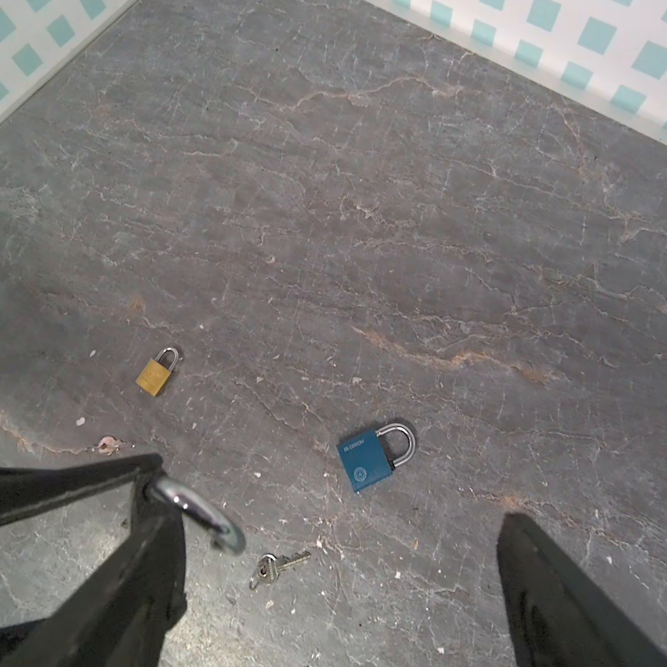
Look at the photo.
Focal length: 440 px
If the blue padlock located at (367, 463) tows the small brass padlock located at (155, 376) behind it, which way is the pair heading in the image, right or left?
right

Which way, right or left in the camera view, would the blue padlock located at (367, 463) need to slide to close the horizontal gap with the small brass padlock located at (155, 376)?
left

